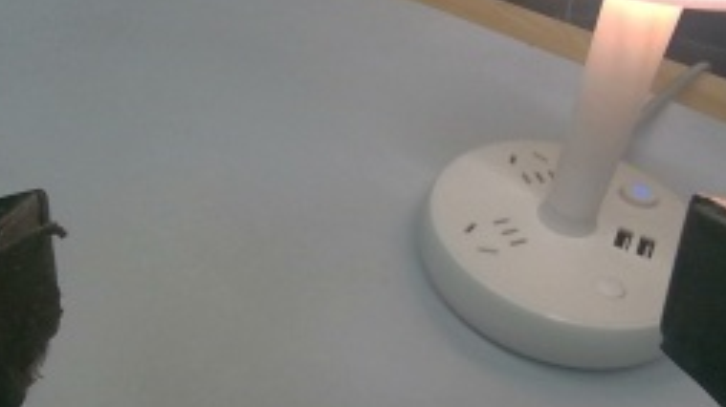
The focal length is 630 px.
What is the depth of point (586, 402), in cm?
22.9
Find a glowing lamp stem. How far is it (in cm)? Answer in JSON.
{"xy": [635, 27], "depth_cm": 19.8}
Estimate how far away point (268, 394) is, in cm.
23.1
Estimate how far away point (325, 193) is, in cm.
31.9
